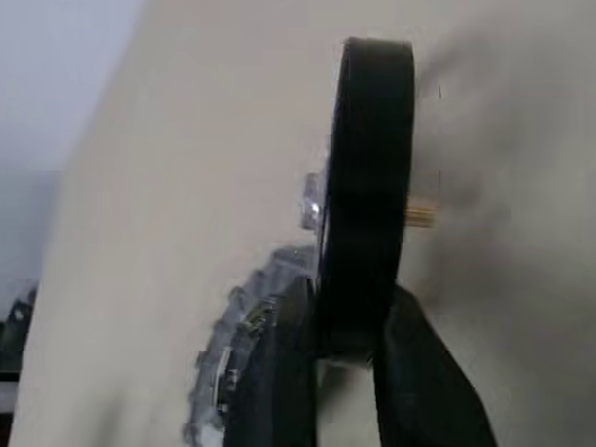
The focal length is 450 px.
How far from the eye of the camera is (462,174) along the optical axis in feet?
0.408

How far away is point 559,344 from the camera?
0.093 meters

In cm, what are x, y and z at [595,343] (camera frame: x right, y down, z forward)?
(5.9, 2.4, 8.9)

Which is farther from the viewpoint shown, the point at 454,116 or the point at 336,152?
the point at 454,116

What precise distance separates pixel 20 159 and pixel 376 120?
972mm

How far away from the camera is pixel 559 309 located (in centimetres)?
9.6

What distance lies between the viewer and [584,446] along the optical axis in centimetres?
8.5

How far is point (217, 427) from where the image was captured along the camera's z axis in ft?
0.511

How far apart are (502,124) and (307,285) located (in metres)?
0.071

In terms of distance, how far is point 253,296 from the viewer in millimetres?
165

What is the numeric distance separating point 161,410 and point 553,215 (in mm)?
220

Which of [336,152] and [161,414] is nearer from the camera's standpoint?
[336,152]

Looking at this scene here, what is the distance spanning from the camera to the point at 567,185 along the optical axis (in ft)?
0.334

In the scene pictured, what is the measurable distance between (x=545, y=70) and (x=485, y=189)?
33 mm

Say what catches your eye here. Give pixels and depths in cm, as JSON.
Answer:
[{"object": "rotor", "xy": [369, 180], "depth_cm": 7.3}]

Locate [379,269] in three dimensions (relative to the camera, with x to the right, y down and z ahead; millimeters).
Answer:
(14, 8, 75)

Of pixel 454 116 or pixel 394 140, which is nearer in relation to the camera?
pixel 394 140

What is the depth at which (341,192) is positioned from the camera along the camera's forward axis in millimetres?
73
